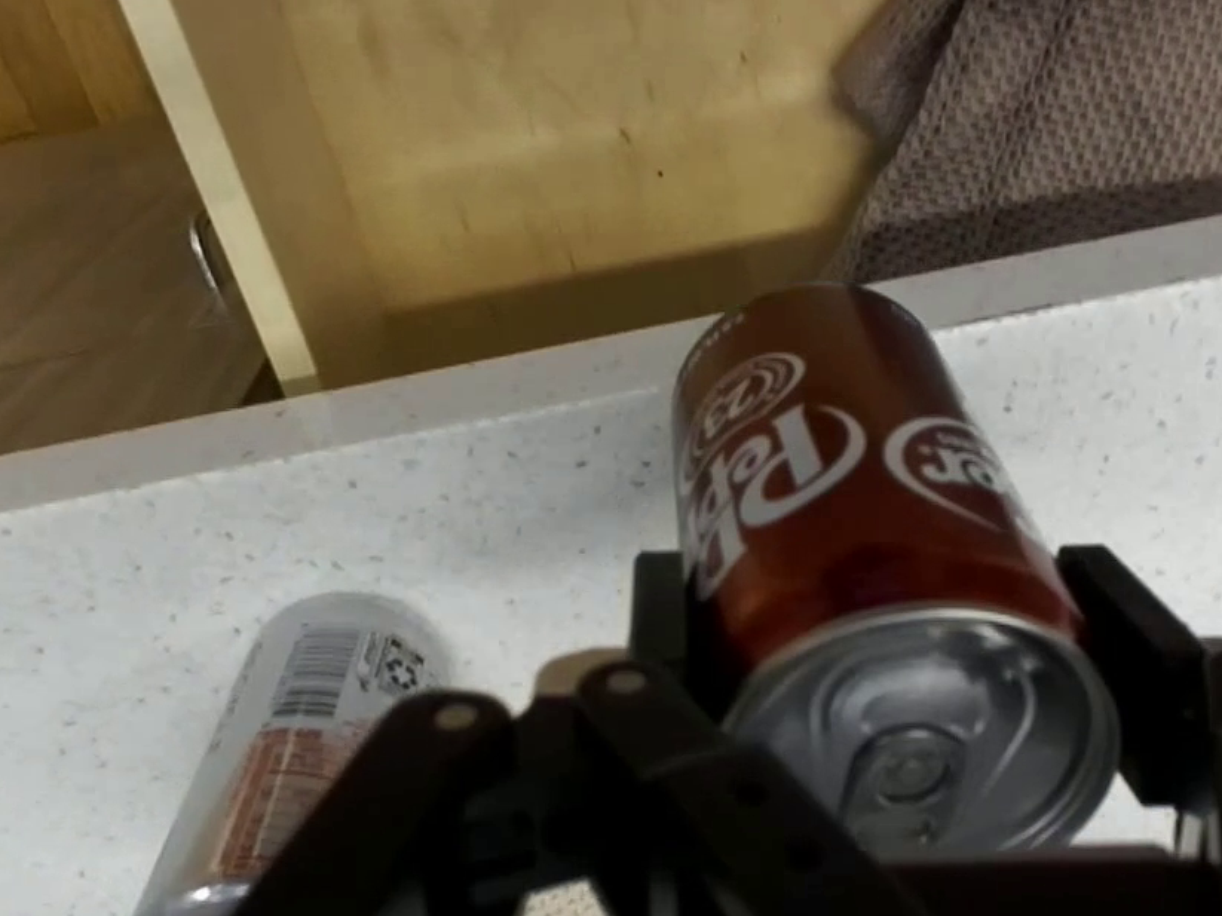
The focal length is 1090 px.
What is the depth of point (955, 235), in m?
0.366
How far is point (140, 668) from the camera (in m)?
0.294
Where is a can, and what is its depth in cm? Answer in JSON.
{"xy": [885, 619], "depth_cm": 13.0}
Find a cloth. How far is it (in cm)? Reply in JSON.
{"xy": [1071, 92], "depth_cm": 34.1}
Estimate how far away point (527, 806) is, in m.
0.116
